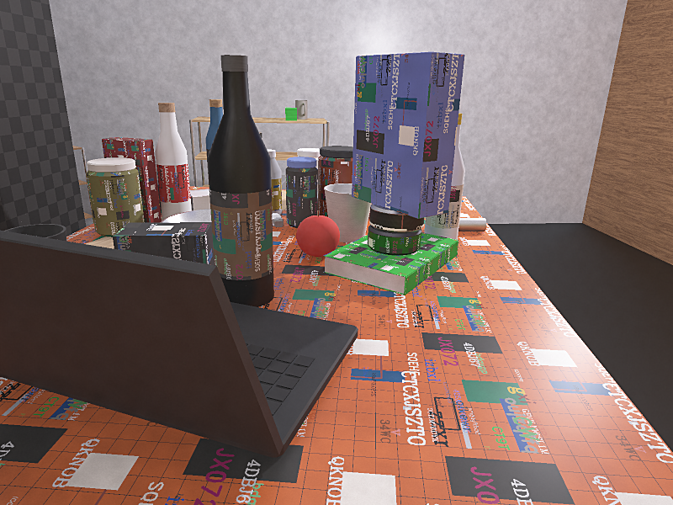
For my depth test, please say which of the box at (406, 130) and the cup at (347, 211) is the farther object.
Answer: The cup.
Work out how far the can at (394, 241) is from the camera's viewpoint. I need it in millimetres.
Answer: 711 mm.
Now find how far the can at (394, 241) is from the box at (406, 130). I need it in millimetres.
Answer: 164 mm.
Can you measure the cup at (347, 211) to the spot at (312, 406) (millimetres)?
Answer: 467 mm.
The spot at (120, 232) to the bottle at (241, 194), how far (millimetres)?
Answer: 213 mm.
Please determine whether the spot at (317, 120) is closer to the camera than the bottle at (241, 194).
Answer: No.
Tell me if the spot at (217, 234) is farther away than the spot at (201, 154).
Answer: No.
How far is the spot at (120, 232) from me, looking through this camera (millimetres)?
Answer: 650 mm.
